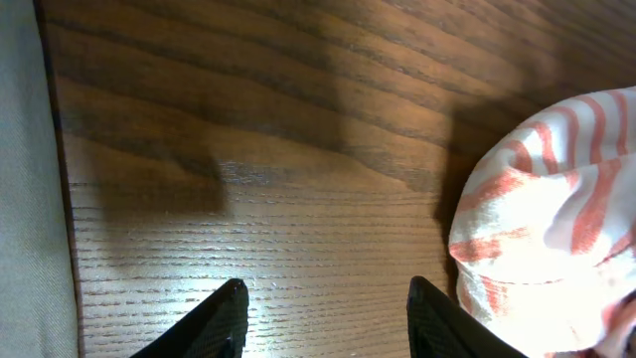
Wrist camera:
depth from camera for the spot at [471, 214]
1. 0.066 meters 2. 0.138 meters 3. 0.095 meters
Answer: 2
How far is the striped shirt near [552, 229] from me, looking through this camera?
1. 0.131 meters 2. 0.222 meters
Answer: 1
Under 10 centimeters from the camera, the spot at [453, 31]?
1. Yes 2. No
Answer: 2
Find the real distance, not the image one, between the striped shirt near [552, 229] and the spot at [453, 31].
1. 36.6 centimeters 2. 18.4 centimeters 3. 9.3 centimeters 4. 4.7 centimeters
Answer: 3
